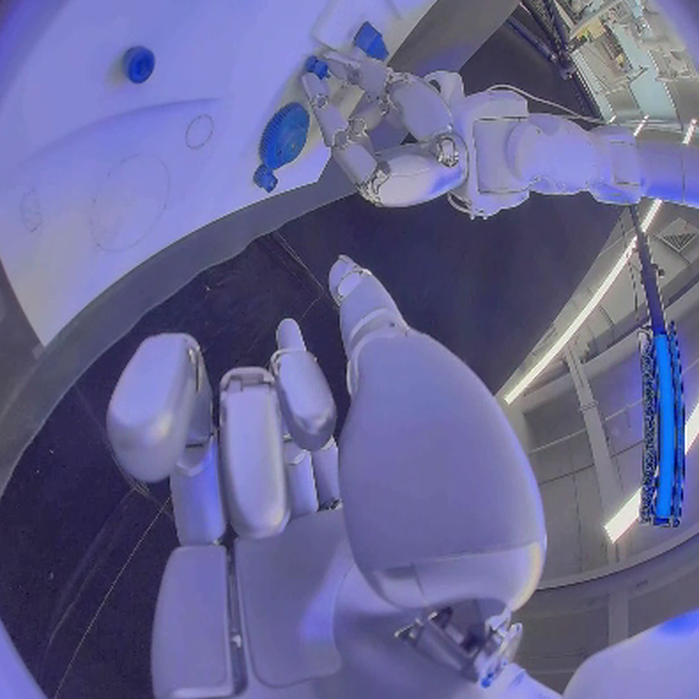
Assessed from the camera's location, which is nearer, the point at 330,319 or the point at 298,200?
the point at 298,200

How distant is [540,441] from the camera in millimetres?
2016

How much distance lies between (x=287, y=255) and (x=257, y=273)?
0.442 feet

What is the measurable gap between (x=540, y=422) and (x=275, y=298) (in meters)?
2.834

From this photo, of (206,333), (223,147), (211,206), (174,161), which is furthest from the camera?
(206,333)

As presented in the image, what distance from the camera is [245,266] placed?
73.1cm

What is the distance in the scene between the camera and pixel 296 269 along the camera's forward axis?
85.9cm

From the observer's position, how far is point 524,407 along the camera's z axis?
2.267m

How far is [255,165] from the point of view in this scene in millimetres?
217

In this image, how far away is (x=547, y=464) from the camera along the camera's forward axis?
1.826 meters

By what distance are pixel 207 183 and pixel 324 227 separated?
68.1cm

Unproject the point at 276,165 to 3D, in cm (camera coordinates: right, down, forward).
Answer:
(-7.7, -15.6, 21.9)

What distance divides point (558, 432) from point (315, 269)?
8.787ft

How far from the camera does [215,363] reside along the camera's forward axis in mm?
643

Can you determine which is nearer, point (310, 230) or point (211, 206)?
point (211, 206)

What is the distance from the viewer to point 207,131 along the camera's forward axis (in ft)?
0.457

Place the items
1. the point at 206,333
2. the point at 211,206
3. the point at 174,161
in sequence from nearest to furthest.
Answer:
1. the point at 174,161
2. the point at 211,206
3. the point at 206,333

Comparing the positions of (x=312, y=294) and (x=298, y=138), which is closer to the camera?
(x=298, y=138)

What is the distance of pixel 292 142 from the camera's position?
20.8cm

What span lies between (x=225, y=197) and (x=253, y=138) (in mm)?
57

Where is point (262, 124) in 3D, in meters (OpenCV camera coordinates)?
(-0.083, -0.171, 0.181)

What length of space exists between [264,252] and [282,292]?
0.132 m

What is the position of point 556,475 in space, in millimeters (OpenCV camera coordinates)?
(2053, 977, 1685)
